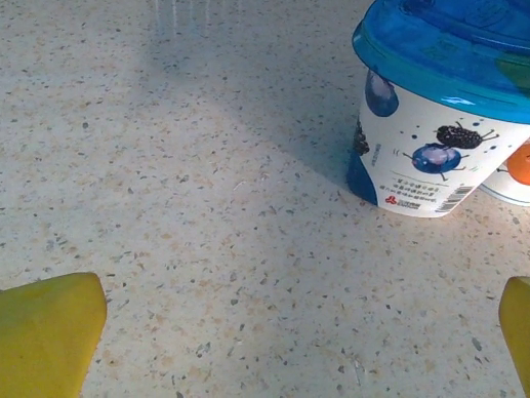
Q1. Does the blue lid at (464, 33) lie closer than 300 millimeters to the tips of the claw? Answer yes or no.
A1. yes

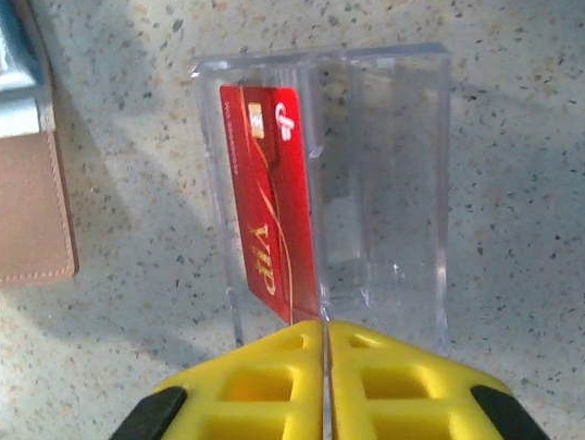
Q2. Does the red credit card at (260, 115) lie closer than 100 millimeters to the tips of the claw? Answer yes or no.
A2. yes

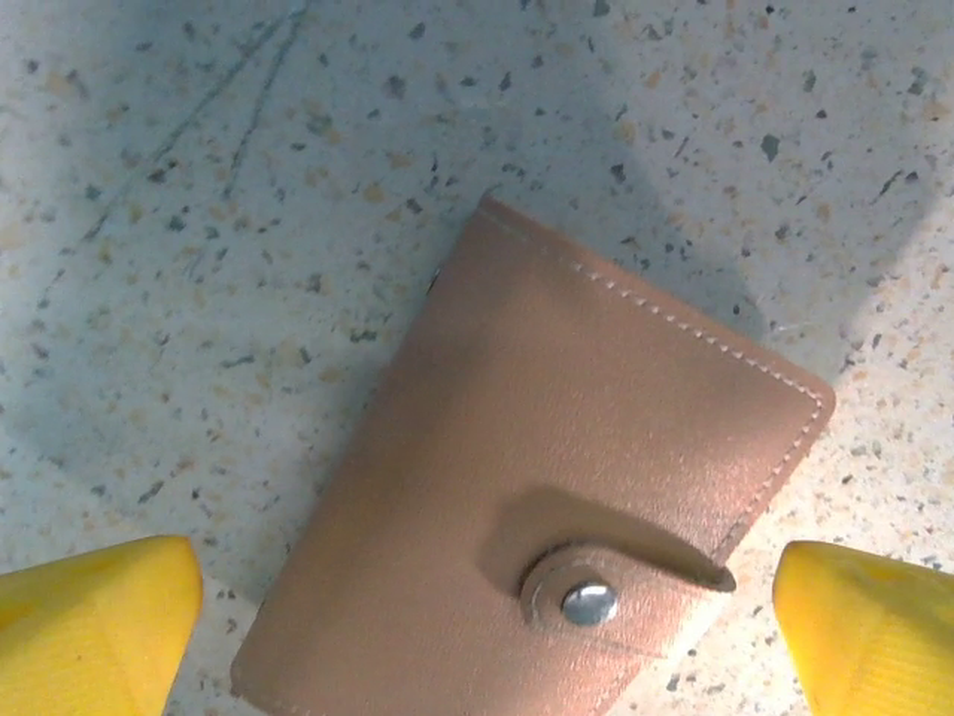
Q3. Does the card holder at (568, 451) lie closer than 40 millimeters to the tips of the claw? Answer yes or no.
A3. yes

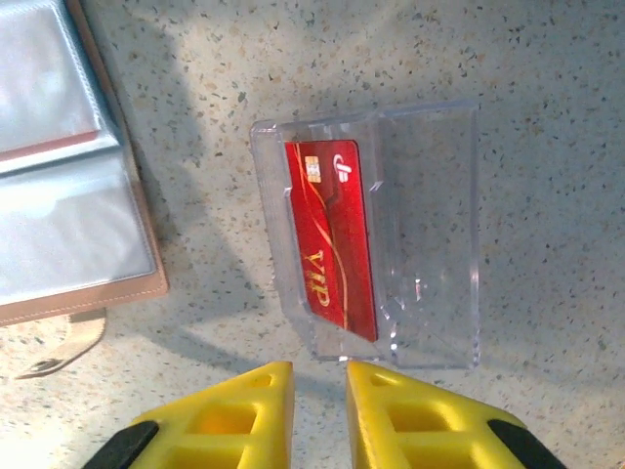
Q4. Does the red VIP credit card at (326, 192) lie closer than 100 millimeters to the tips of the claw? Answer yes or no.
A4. yes

